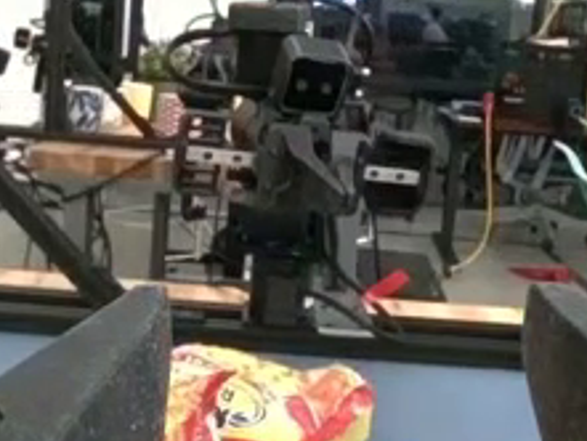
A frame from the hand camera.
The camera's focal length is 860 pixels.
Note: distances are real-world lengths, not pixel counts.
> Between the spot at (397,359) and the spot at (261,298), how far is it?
approx 4.9 inches
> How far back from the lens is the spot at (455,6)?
The camera is 156.7 inches from the spot at (455,6).
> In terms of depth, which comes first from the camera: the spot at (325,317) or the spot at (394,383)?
That would be the spot at (394,383).
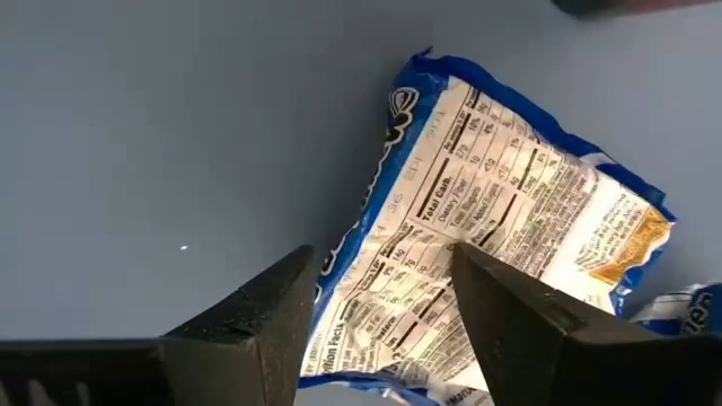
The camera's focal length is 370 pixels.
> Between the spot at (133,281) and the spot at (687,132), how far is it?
approx 8.9 inches
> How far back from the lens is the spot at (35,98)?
The camera is 4.9 inches from the spot at (35,98).
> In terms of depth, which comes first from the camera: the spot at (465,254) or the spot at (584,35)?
That would be the spot at (465,254).
